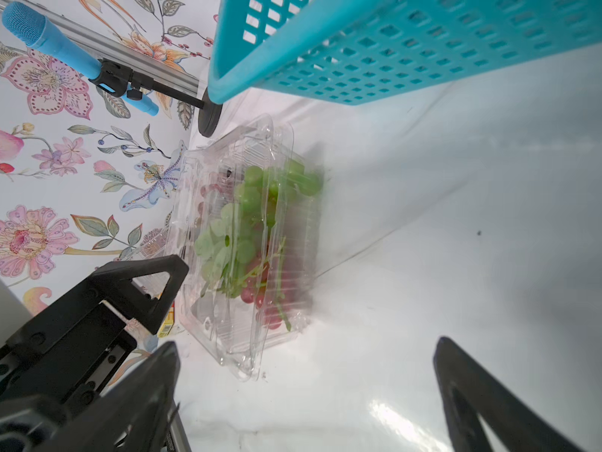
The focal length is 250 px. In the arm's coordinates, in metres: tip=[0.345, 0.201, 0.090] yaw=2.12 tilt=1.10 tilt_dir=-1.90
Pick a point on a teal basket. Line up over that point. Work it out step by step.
Teal basket: at (352, 52)
Going straight down, the gripper lands at: (413, 342)
Gap right in the image ≈ 0.025 m, ignoring height (the point only appears left of the landing spot because of the viewpoint)
Gap up in the image ≈ 0.122 m
Image right, in the arm's axes = (cos(yaw), sin(yaw)) = (cos(2.12), sin(2.12)) = (-0.522, 0.853)
Image up, in the arm's axes = (-sin(yaw), cos(yaw)) = (-0.853, -0.522)
Move = gap right · image right + gap up · image up = 0.025 · (-0.522, 0.853) + 0.122 · (-0.853, -0.522) = (-0.117, -0.042) m
Target = tip + move = (0.345, 0.201) + (-0.117, -0.042) = (0.228, 0.159) m
Distance to move = √((-0.117)² + (-0.042)²) = 0.124 m
Lined up to begin with (within 0.02 m)? 0.124 ≥ 0.02, so no
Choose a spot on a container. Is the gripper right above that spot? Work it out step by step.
Container: at (244, 217)
Going straight down, the gripper lands at: (413, 342)
Gap right in the image ≈ -0.095 m
Gap up in the image ≈ 0.078 m
Image right, in the arm's axes = (cos(yaw), sin(yaw)) = (cos(2.12), sin(2.12)) = (-0.522, 0.853)
Image up, in the arm's axes = (-sin(yaw), cos(yaw)) = (-0.853, -0.522)
Move = gap right · image right + gap up · image up = -0.095 · (-0.522, 0.853) + 0.078 · (-0.853, -0.522) = (-0.017, -0.122) m
Target = tip + move = (0.345, 0.201) + (-0.017, -0.122) = (0.328, 0.079) m
Distance to move = √((-0.017)² + (-0.122)²) = 0.123 m
Lined up (within 0.02 m)? 0.123 ≥ 0.02, so no
